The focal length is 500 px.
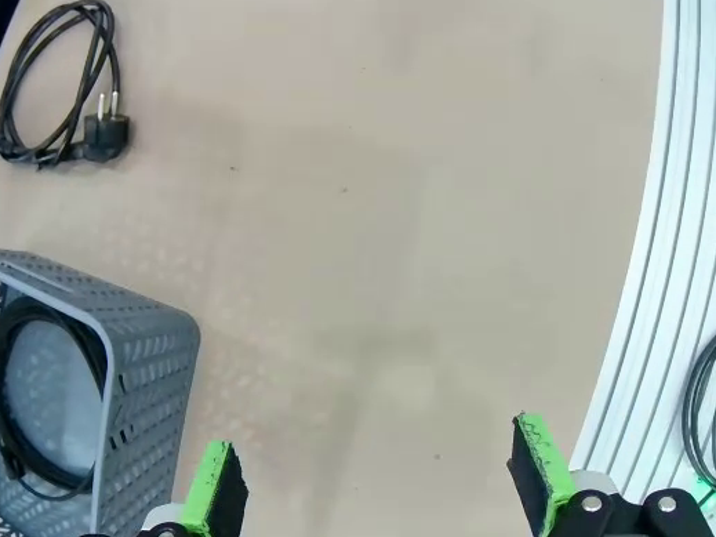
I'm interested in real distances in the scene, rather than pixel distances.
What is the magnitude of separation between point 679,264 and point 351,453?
39.0 centimetres

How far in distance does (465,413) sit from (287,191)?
0.650ft

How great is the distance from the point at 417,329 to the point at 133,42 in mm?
324

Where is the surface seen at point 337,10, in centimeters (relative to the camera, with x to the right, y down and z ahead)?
(-1.7, -19.3, 34.0)

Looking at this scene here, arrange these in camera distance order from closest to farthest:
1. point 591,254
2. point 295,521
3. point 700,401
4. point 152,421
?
point 152,421 < point 591,254 < point 295,521 < point 700,401

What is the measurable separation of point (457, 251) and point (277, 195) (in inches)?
5.11

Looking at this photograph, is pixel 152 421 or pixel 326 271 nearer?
pixel 152 421

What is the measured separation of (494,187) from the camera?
1.076 ft

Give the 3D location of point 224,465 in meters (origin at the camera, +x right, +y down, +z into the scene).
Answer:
(-0.035, 0.050, 0.119)

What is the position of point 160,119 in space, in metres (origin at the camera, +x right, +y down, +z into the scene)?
(-0.152, -0.116, 0.353)

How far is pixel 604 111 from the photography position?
32.0 cm

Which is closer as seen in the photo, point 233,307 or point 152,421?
point 152,421

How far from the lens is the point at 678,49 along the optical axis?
450 mm

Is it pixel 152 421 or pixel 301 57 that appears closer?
pixel 152 421

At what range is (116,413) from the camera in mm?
235

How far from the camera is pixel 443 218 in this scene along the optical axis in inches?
13.05

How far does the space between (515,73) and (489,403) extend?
0.772ft

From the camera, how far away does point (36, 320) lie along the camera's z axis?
1.186 feet

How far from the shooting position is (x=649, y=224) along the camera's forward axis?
0.456m

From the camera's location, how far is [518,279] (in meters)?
0.326

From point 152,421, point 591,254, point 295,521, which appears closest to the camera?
point 152,421

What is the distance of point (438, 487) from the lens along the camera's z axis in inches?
13.04

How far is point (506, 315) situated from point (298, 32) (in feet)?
0.835
